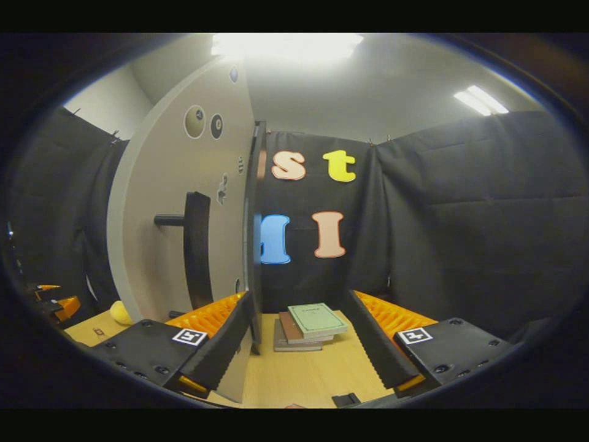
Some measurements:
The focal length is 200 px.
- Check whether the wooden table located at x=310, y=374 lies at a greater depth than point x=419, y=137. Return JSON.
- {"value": false}
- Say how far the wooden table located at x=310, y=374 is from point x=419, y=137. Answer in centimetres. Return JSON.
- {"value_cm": 121.3}
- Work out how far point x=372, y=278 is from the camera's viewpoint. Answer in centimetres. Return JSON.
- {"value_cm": 95.1}
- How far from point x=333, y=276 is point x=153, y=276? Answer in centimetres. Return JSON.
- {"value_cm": 94.7}
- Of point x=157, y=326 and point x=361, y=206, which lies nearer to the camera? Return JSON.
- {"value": "point x=157, y=326"}
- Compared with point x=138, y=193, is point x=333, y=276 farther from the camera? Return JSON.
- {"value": true}
